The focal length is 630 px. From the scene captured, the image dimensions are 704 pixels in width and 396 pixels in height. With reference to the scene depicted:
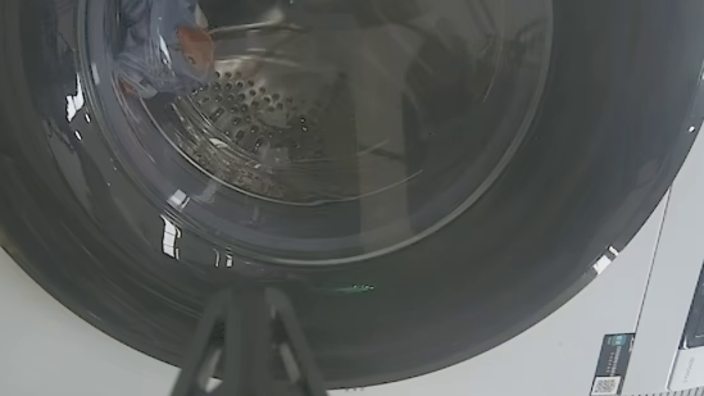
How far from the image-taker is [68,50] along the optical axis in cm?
39.0

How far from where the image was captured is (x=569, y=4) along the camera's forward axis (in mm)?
389

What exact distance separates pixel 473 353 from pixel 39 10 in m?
0.374

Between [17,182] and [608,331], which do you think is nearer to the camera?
[17,182]

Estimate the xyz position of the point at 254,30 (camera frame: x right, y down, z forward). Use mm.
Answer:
(-66, -115, 431)

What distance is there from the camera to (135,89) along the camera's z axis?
0.434m

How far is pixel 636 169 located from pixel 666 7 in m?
0.094

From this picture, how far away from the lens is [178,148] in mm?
458

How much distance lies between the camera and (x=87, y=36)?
1.316ft

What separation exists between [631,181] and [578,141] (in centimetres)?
3.9

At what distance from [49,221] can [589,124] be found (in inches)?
13.97

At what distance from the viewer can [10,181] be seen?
1.272ft

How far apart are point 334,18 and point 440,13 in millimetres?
69

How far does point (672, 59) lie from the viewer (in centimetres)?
37.4

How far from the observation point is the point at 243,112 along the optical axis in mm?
453

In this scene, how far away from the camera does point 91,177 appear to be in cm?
41.5

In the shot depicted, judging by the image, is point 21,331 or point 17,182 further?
point 21,331

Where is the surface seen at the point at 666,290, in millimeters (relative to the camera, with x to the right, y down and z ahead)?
(235, 70, 493)

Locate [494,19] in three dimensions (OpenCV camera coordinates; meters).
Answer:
(0.088, -0.111, 0.410)
